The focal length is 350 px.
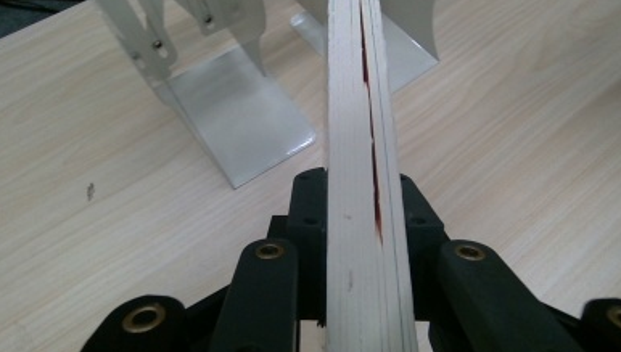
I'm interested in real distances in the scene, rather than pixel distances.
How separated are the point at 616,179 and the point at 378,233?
306mm

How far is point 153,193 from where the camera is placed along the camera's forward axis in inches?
11.36

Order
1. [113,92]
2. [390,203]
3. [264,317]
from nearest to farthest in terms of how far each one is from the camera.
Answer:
1. [264,317]
2. [390,203]
3. [113,92]

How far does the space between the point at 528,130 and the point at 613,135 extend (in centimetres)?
7.3

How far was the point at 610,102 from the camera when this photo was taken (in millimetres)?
305

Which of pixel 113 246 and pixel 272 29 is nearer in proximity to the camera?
pixel 113 246

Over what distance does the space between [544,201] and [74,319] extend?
14.31 inches

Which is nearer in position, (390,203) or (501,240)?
(390,203)

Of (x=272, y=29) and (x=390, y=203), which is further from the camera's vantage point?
(x=272, y=29)

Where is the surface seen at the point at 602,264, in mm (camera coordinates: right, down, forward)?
(216, 65, 248)

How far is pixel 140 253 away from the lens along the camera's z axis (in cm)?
26.8

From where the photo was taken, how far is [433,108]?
31.2cm

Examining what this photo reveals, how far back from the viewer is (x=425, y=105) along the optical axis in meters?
0.313

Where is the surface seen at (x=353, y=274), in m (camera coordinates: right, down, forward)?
(0.009, 0.021, 0.074)

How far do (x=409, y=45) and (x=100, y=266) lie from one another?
332mm

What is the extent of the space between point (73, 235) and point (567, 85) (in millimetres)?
445

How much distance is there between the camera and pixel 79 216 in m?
0.283

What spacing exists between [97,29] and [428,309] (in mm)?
423

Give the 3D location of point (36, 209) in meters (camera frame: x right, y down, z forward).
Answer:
(-0.222, 0.028, 0.288)

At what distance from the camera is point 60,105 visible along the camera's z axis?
331mm

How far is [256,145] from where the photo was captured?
30.3 cm

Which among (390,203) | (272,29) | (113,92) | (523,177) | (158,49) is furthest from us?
(272,29)

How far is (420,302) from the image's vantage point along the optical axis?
8.1cm
